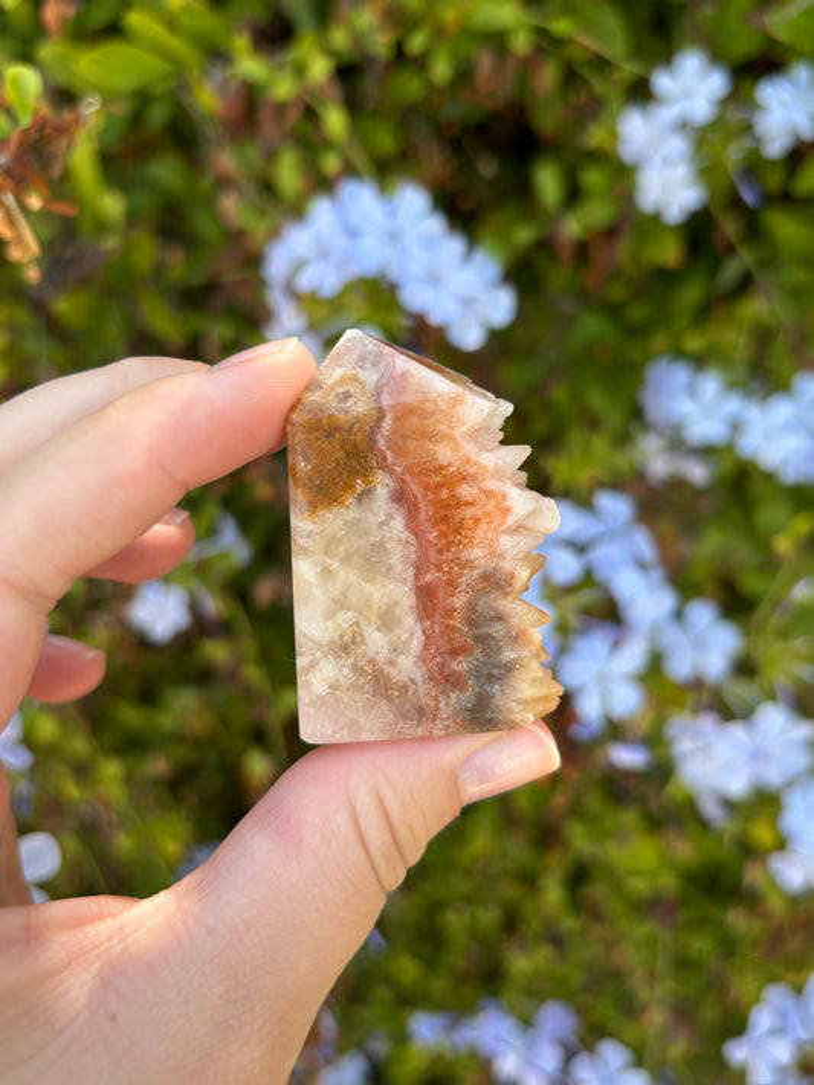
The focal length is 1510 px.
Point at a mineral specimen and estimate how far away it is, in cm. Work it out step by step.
Pixel: (411, 554)
Edges: (381, 341), (436, 731)
Size in the image = √((436 − 381)² + (731 − 341)²) = 394 px
Actual size ≈ 5.4 cm
Depth = focal length × actual size ÷ size in the image = 1510 × 5.4 ÷ 394 = 20.7 cm
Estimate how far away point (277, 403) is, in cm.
20.8
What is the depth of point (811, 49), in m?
0.267
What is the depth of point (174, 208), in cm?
30.7
